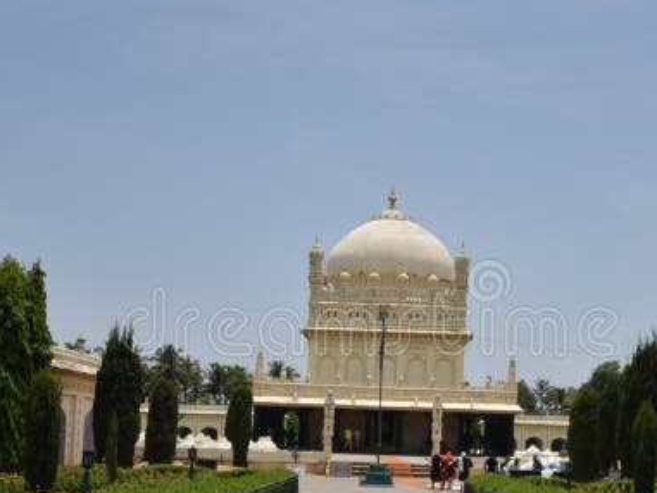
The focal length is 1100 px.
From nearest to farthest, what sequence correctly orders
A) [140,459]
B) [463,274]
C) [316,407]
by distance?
[140,459], [316,407], [463,274]

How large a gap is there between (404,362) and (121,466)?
3473cm

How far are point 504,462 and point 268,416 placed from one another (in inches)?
640

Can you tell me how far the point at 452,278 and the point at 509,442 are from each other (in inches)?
535

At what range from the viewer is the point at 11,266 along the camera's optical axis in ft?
98.5

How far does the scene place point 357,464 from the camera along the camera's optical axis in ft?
168

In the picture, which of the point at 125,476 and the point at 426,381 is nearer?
the point at 125,476

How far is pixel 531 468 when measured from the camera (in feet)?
161

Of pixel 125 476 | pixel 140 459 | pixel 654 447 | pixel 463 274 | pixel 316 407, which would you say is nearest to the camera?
pixel 654 447

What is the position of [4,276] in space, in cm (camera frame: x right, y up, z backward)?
(-861, -83, -2967)

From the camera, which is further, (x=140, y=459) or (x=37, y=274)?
(x=140, y=459)

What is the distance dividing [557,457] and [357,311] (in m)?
19.1

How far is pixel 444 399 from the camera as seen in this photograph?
200 ft

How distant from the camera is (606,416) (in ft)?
106

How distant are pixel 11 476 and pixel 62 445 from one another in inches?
505

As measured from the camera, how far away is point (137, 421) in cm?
3420

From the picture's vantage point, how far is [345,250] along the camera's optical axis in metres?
71.5

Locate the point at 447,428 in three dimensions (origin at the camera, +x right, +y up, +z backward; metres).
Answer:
(6.98, -10.67, -63.62)

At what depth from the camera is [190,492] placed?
19195 millimetres

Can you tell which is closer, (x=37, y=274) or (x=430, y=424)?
(x=37, y=274)

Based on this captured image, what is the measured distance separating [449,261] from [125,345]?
4122 centimetres

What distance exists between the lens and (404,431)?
63.6 m

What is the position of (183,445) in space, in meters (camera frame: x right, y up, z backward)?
(-7.12, -9.83, -54.01)
